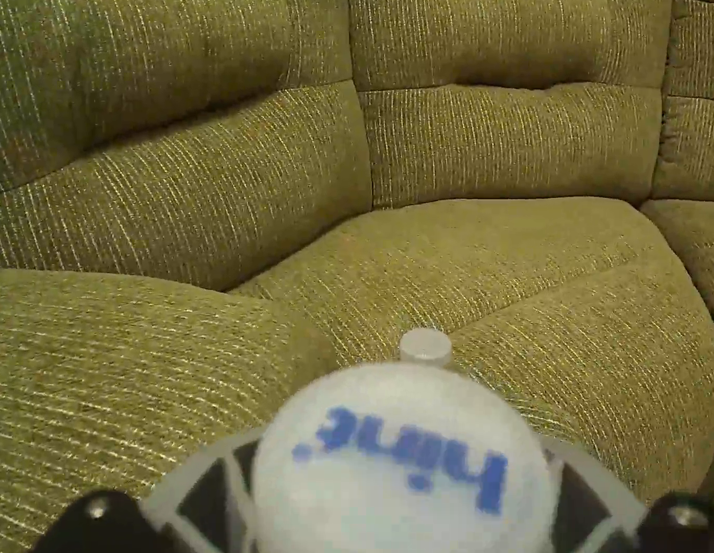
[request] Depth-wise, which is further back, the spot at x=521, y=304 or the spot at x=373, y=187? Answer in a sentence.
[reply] In terms of distance to the camera, between the spot at x=521, y=304 and the spot at x=373, y=187 the larger belongs to the spot at x=373, y=187.
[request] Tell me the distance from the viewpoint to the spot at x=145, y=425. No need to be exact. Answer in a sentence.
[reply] Looking through the camera, the spot at x=145, y=425 is about 25 cm away.
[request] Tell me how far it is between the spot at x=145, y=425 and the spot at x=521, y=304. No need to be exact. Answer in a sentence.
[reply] The spot at x=145, y=425 and the spot at x=521, y=304 are 44 cm apart.
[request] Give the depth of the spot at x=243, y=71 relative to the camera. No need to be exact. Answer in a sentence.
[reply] The distance between the camera and the spot at x=243, y=71 comes out to 65 cm.
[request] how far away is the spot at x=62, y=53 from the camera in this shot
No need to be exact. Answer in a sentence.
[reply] The estimated depth of the spot at x=62, y=53 from the camera is 48 cm.
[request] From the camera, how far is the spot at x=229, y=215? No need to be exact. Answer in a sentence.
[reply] The picture puts the spot at x=229, y=215 at a depth of 62 cm.
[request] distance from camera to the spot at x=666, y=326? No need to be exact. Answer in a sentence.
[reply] The depth of the spot at x=666, y=326 is 56 cm.
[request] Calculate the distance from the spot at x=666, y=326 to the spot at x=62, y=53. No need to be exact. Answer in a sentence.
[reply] The estimated distance from the spot at x=62, y=53 to the spot at x=666, y=326 is 72 cm.
